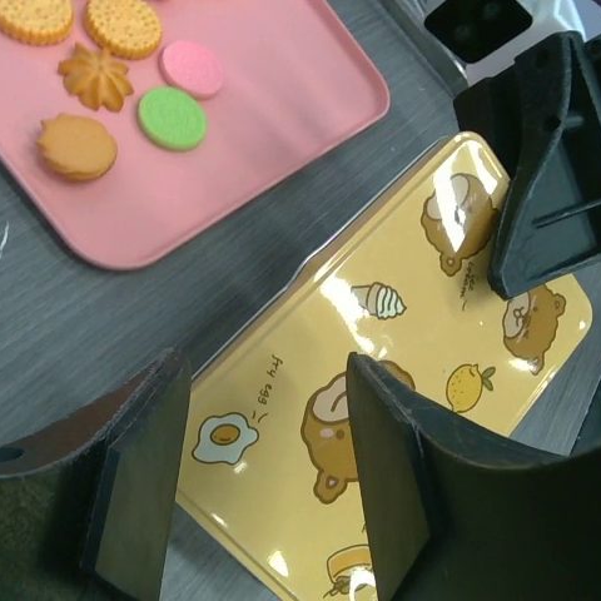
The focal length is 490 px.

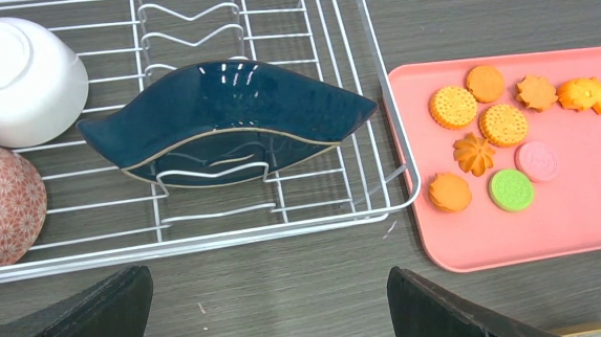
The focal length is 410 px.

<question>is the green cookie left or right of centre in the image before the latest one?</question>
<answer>Left.</answer>
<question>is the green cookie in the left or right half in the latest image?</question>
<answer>Right.</answer>
